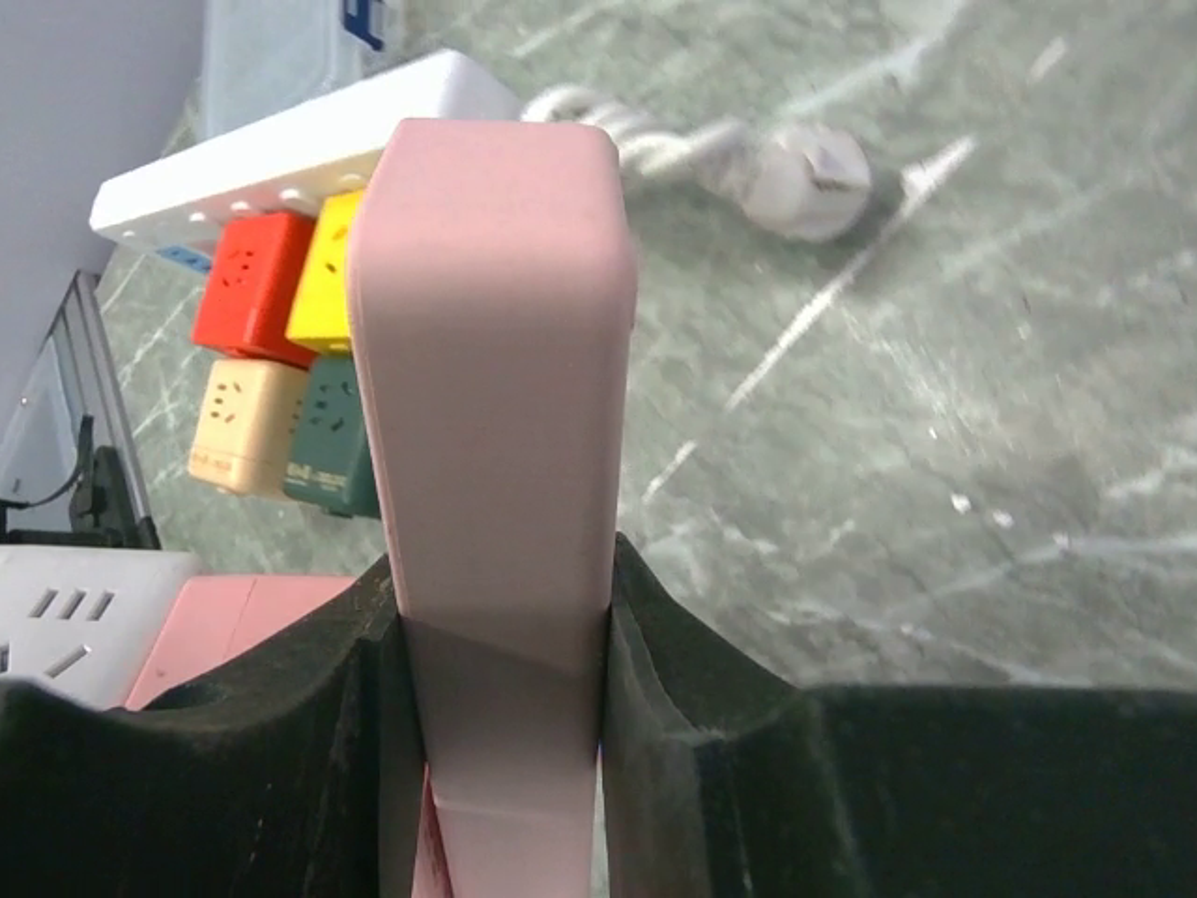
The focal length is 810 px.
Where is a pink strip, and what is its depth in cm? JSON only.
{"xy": [490, 337], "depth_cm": 7.8}
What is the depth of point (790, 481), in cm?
24.0
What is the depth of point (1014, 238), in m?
0.208
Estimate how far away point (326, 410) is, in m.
0.302
